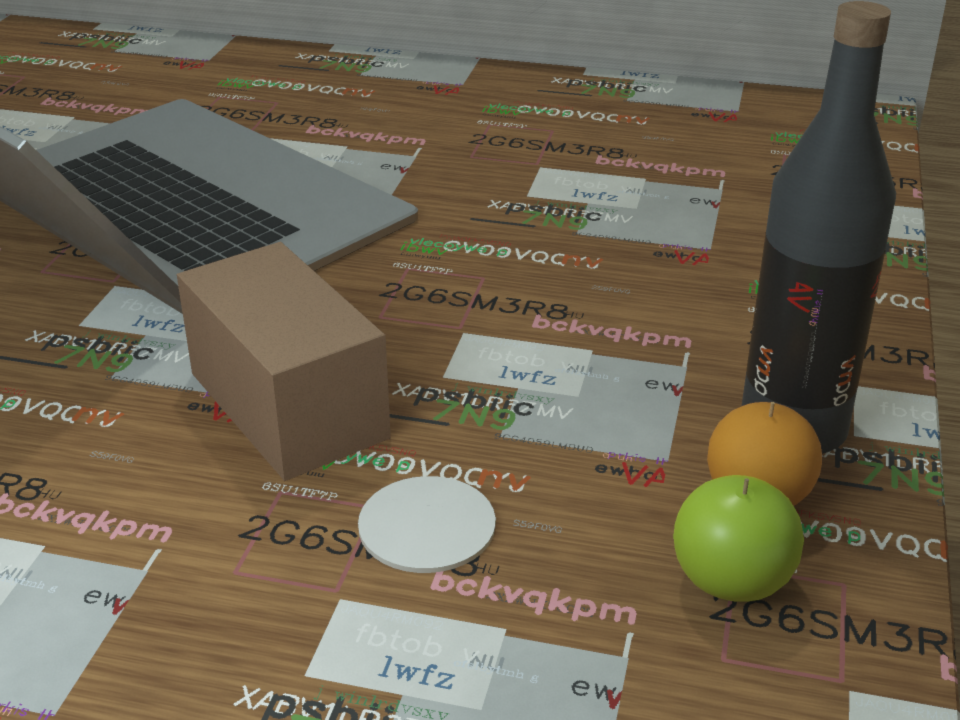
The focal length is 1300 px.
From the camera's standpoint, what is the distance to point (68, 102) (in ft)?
4.562

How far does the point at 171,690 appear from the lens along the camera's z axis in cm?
72.7

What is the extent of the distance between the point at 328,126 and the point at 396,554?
2.127ft

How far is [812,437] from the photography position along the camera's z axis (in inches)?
32.40

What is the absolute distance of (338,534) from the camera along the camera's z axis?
0.832 m

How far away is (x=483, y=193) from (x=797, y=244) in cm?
45.6

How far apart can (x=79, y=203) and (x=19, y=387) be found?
157mm

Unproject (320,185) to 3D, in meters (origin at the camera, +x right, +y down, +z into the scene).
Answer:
(-0.147, -0.161, 1.205)

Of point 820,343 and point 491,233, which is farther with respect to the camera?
point 491,233

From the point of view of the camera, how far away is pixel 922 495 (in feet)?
2.831

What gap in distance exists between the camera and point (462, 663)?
0.743 metres

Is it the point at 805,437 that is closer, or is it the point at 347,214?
the point at 805,437

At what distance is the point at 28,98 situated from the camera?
139.9 centimetres

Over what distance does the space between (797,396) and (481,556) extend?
239mm

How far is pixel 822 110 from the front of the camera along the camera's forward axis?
31.12 inches

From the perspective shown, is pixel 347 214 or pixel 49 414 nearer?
pixel 49 414

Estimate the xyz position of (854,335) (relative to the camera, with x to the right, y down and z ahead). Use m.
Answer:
(0.243, -0.016, 0.847)
